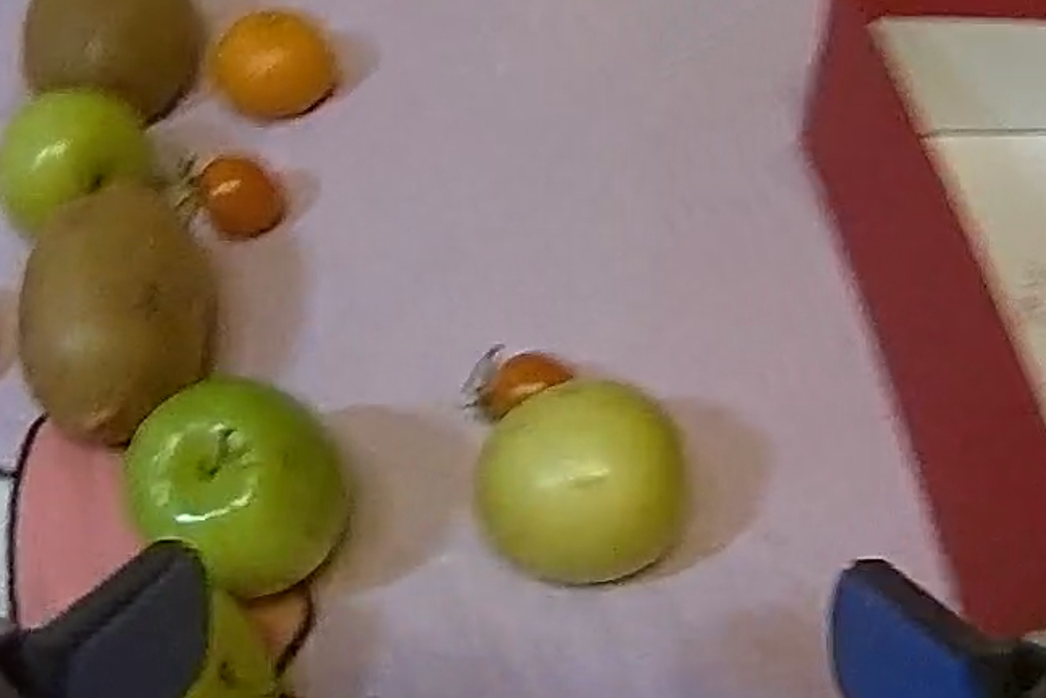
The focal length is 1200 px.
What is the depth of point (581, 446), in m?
0.26
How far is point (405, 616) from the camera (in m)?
0.27
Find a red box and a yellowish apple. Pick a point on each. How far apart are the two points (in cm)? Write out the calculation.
Red box: pixel (893, 269), depth ≈ 30.6 cm
Yellowish apple: pixel (578, 479), depth ≈ 25.8 cm
Offset across the image ≈ 9.6 cm
Depth offset = 30.6 − 25.8 = 4.8 cm
Total distance = √(offset across the image² + depth offset²) = √(9.6² + 4.8²) = 10.7 cm
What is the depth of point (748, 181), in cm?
37.0
